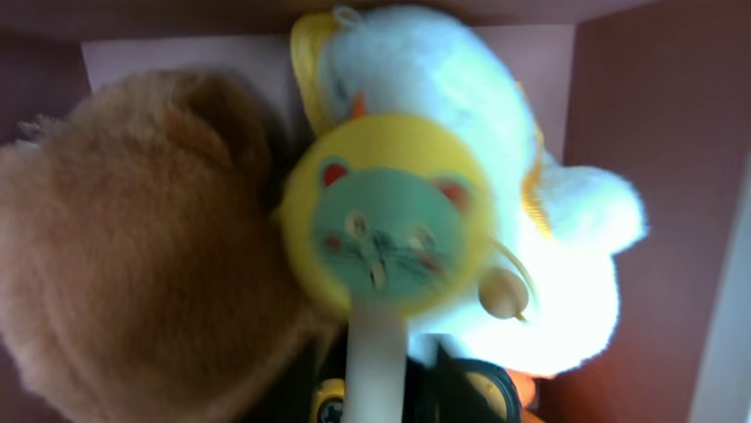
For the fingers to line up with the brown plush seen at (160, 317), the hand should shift 4.9 centimeters to the left.
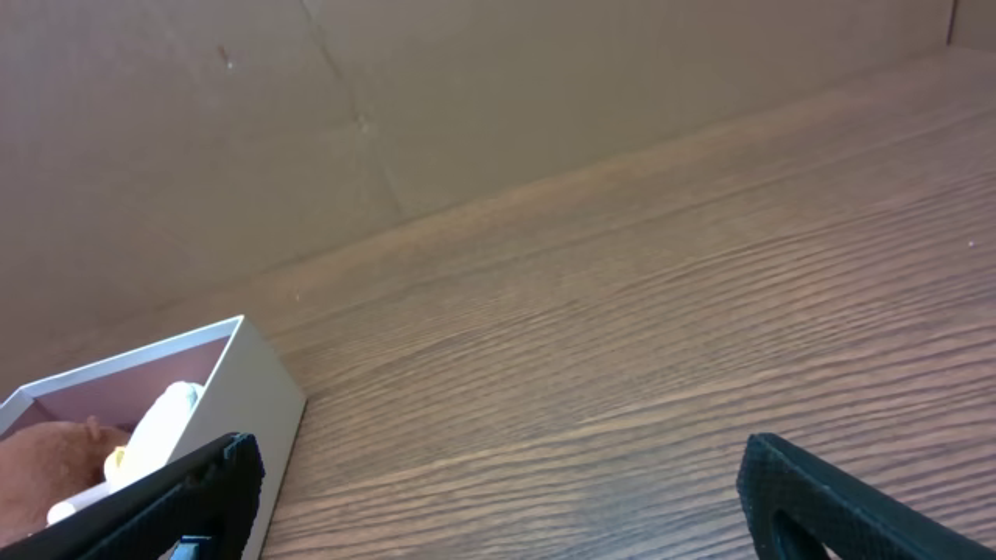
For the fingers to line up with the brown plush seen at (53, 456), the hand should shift 29.0 centimeters to the left.
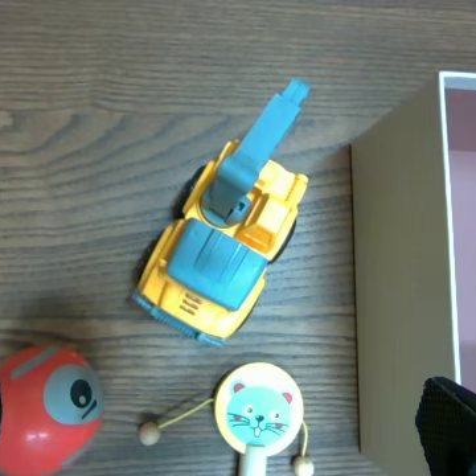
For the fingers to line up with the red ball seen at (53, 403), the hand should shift 6.8 centimeters to the left.
